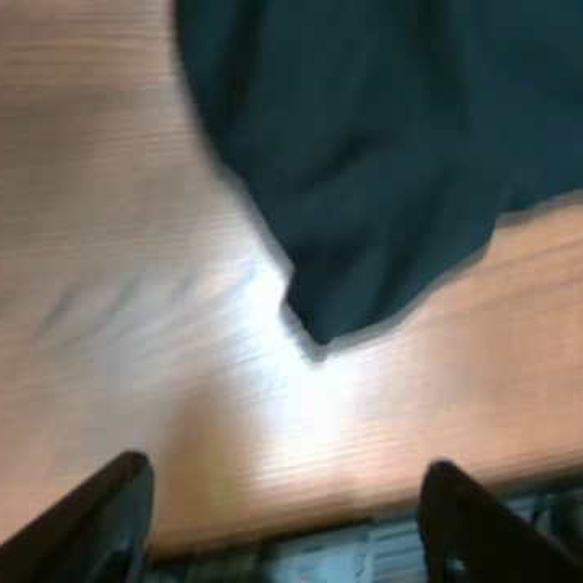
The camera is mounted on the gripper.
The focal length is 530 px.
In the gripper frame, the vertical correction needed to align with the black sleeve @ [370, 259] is 4.2 centimeters down.
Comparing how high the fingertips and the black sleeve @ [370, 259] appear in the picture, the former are lower.
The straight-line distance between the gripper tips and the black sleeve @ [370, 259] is 21.5 centimeters.
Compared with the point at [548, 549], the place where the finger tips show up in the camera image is higher.
